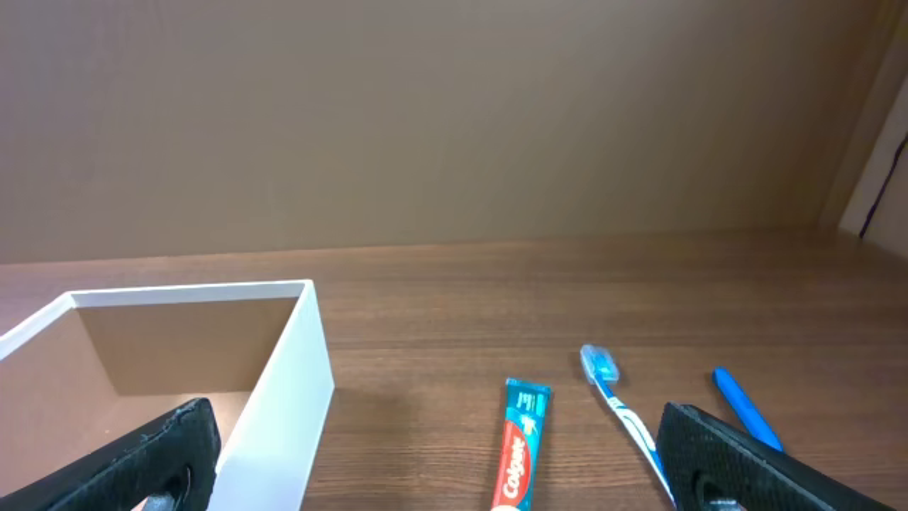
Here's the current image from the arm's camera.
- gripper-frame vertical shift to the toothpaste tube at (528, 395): 0.171 m down
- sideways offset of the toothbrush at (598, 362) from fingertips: 0.120 m to the right
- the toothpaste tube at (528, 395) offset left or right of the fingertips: 0.058 m to the right
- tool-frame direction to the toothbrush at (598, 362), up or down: down
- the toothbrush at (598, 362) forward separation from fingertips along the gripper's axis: 0.235 m
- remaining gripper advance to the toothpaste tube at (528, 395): 0.201 m
